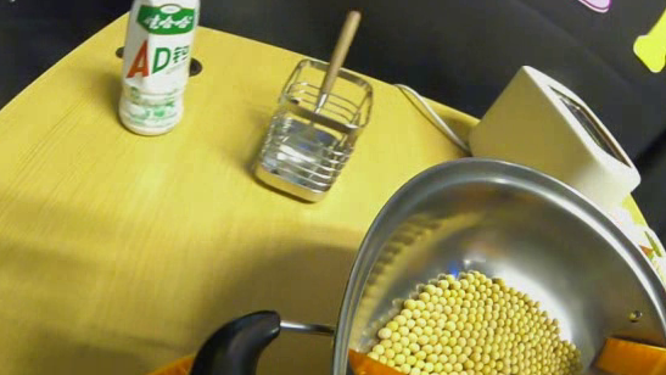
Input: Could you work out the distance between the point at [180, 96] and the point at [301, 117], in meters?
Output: 0.122 meters
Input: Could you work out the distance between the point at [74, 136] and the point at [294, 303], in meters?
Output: 0.255 meters
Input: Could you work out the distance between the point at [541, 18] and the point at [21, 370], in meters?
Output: 0.871 meters
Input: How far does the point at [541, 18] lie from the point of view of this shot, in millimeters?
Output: 590 millimeters
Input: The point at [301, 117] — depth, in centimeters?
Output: 30.5 centimeters
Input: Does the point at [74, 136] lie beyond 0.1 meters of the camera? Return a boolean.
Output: true
